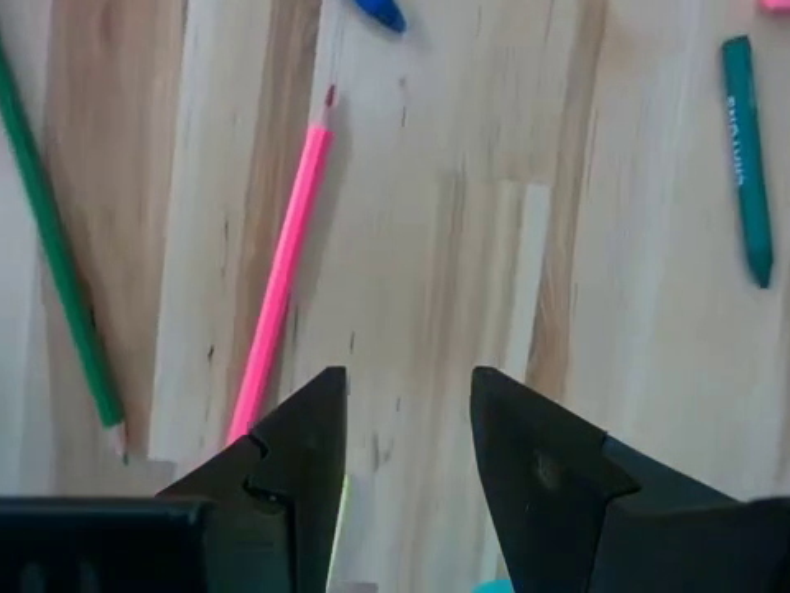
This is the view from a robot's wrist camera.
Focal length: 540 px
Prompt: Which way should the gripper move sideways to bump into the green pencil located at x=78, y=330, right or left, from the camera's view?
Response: left

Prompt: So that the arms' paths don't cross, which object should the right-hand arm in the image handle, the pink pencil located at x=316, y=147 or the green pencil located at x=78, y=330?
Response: the pink pencil

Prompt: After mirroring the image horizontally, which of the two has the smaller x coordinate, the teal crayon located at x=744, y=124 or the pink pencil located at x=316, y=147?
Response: the teal crayon

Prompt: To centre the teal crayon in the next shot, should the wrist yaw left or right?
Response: right

